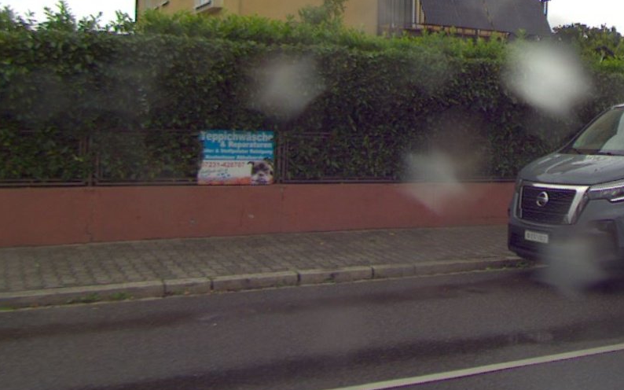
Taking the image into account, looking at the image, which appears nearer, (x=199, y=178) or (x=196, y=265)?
(x=196, y=265)

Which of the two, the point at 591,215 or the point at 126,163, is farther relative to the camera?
the point at 126,163

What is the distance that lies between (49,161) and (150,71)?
1.45 metres

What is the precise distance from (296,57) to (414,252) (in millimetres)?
2788

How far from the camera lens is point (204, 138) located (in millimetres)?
9802

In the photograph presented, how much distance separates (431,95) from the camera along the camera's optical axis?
10.6 meters

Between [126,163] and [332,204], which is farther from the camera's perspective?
[332,204]

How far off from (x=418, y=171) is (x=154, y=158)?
3.66 m

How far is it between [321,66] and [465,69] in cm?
221

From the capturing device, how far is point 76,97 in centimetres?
898

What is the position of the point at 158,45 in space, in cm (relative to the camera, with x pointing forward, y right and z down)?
(906, -172, -164)

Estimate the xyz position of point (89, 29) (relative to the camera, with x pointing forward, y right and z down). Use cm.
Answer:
(880, -239, -175)

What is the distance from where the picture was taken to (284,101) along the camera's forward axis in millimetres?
9880

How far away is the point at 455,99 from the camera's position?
10.7 meters

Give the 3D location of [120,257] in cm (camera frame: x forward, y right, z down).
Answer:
(841, -192, 60)

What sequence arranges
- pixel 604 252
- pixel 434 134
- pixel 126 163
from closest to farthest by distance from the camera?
pixel 604 252, pixel 126 163, pixel 434 134

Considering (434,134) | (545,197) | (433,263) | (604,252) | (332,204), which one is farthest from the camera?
(434,134)

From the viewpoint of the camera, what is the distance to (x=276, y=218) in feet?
33.1

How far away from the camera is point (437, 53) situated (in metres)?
10.4

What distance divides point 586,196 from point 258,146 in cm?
442

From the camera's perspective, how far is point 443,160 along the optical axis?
11.1 meters

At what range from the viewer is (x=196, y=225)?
970cm

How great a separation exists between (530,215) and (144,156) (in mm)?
4660
